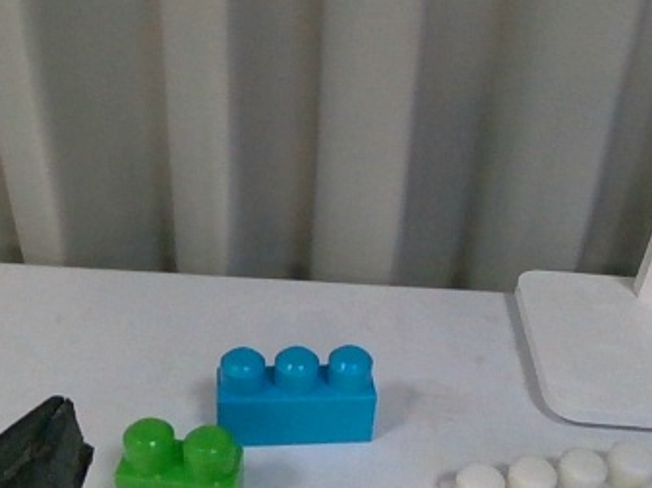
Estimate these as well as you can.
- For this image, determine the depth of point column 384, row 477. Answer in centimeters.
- 46.2 cm
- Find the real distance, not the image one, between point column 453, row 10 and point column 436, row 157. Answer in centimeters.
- 12.2 cm
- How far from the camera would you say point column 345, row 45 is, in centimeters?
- 59.2 cm
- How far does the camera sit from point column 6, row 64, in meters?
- 0.603 m
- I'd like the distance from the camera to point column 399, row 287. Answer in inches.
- 25.9 in
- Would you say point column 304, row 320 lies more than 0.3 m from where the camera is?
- yes
